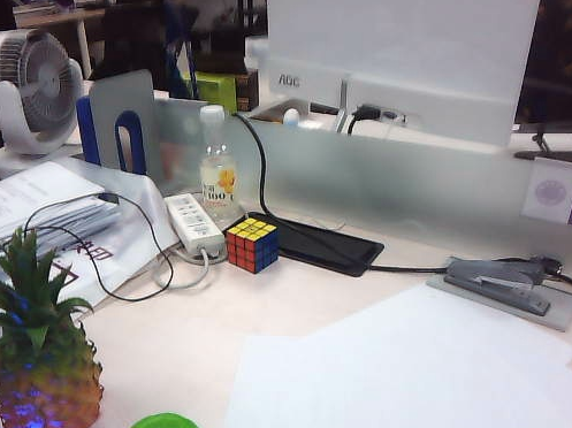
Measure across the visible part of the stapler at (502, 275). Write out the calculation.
Real span ≈ 5.3 cm
Edges: (494, 298), (507, 261)
Span in the image = √((507 − 494)² + (298 − 261)²) = 39 px
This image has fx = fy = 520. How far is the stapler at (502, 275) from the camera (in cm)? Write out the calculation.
Depth = focal length × real span / span in the image = 520 × 5.3 / 39 = 70.7 cm
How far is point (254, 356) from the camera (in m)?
0.637
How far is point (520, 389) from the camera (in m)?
0.577
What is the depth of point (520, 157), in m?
0.737
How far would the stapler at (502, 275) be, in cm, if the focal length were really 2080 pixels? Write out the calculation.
Depth = focal length × real span / span in the image = 2080 × 5.3 / 39 = 282.7 cm
